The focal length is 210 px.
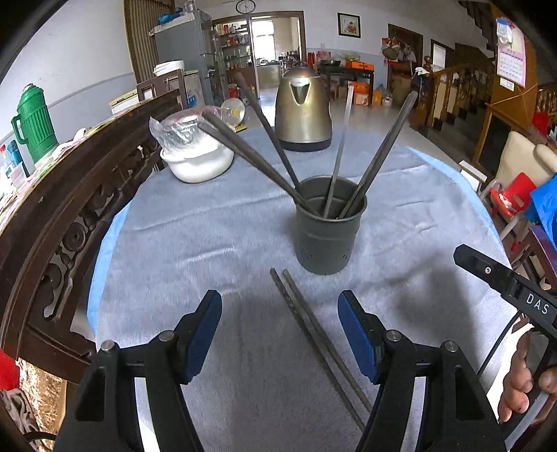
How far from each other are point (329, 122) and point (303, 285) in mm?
438

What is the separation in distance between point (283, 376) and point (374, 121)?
3364mm

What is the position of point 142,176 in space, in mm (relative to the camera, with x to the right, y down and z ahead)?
(-404, -186, 526)

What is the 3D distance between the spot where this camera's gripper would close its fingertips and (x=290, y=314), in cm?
12.4

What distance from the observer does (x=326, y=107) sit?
0.456 metres

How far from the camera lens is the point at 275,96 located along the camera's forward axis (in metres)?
3.655

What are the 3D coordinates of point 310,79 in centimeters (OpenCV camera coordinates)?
(7.7, -37.8, 40.0)

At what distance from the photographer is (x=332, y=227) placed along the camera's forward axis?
0.677 ft

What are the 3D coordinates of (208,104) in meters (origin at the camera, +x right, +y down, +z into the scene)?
(-0.921, -1.771, 2.308)

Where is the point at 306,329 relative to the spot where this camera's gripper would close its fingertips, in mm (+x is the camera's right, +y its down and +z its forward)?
(33, 68, 96)

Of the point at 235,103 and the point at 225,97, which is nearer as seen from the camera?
the point at 235,103

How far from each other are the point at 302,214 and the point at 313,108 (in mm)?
370

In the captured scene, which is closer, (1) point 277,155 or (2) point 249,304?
(2) point 249,304

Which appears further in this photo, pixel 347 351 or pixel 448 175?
pixel 448 175

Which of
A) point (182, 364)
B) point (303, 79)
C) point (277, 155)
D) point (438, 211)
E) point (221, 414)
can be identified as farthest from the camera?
point (277, 155)

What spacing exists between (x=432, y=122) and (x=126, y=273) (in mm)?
3582

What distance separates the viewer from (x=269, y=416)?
0.162 metres

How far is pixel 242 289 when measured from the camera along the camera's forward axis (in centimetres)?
26.8

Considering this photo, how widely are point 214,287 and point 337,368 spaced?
184 mm

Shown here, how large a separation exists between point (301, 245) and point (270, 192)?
183 millimetres

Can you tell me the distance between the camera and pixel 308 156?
1.636ft

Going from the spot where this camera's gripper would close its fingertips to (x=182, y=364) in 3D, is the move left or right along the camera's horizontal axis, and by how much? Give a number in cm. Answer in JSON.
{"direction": "left", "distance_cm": 3.5}

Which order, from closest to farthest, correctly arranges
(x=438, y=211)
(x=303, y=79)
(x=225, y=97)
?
1. (x=438, y=211)
2. (x=303, y=79)
3. (x=225, y=97)

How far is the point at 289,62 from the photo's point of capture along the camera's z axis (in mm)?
3490

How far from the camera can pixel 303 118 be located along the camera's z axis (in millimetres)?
456

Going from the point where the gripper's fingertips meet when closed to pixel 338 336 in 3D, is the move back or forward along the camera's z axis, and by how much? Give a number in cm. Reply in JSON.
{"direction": "forward", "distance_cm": 8.6}

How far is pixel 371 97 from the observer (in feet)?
10.468
